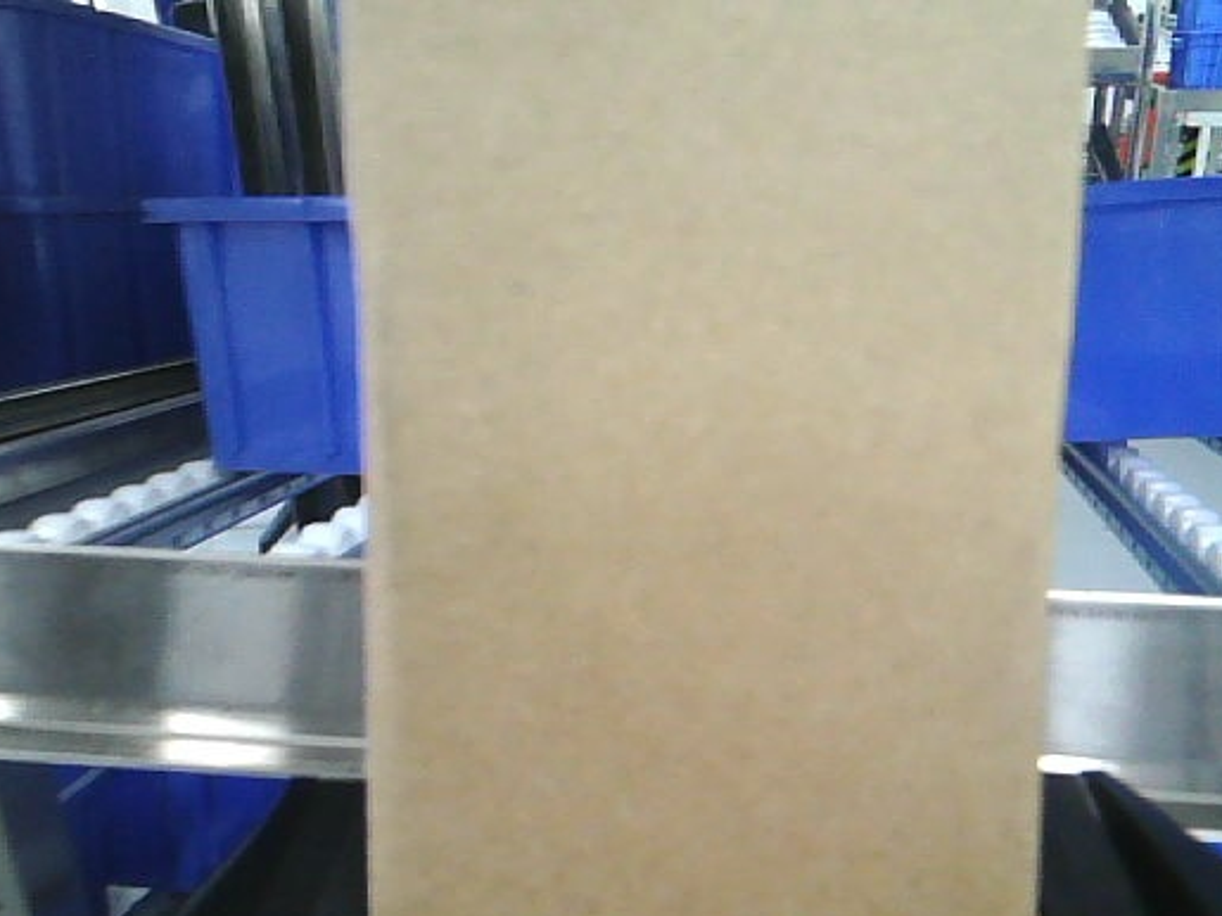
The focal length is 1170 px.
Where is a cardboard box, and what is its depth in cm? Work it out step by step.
Location: (708, 546)
Edges: (366, 569), (1047, 569)
Size in pixels = 1047 - 366 = 681 px
True size ≈ 4.6 cm
Depth = focal length * true size / size in pixels = 1170 * 4.6 / 681 = 7.9 cm
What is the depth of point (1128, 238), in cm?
82.4
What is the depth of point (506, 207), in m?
0.073
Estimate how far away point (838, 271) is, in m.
0.073
